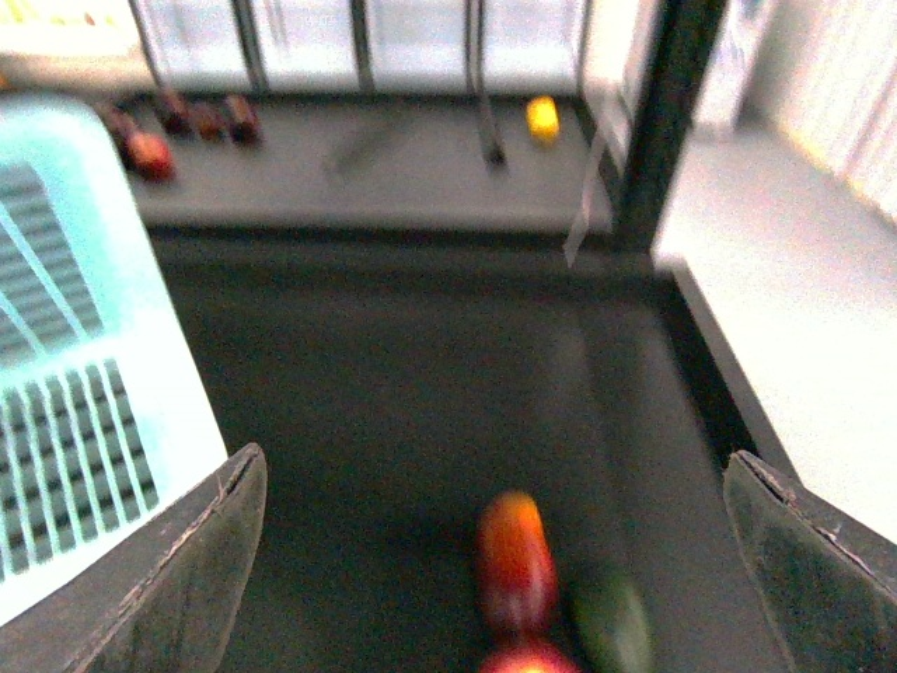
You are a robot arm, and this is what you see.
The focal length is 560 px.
With respect to the gripper tips, the lateral displacement of the elongated red fruit at 515,564 is 3.3 cm right.
The TCP must translate sideways to align with the green fruit at 621,645, by 9.1 cm right.
In the wrist camera frame, the gripper points at the elongated red fruit at 515,564 by going down.
